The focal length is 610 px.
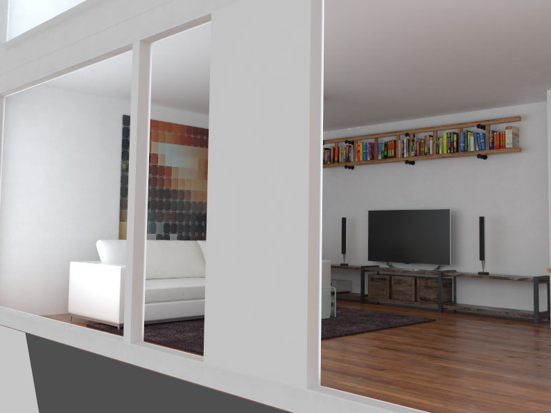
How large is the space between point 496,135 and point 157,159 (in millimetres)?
4126

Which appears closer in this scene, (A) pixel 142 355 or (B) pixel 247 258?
(B) pixel 247 258

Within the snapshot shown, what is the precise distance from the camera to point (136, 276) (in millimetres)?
4176

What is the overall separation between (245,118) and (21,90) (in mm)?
3322

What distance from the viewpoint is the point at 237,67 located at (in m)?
3.50

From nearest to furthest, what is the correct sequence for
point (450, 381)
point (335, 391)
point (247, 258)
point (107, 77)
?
point (335, 391) < point (247, 258) < point (450, 381) < point (107, 77)

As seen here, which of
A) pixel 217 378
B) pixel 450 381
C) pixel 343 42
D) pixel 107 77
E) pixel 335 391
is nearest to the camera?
pixel 335 391

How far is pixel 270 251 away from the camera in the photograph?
3257mm

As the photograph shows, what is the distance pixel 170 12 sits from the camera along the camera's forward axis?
4.15 meters

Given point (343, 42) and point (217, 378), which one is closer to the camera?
point (217, 378)

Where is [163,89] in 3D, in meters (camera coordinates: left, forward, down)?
(1.25, 6.78, -1.30)

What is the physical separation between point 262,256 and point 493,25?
269 centimetres

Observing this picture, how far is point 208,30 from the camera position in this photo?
15.6 feet

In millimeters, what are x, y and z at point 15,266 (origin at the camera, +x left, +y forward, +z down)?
(2722, 6337, 629)

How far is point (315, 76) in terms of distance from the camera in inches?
124

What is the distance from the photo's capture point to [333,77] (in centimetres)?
619

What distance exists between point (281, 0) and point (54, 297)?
15.3ft

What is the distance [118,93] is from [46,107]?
83cm

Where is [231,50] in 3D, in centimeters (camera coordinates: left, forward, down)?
(25, 354, -90)

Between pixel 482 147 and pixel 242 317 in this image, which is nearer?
pixel 242 317

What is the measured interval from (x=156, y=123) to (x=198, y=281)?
2305mm

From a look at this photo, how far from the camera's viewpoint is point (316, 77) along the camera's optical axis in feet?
10.3

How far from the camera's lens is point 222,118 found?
11.7 ft
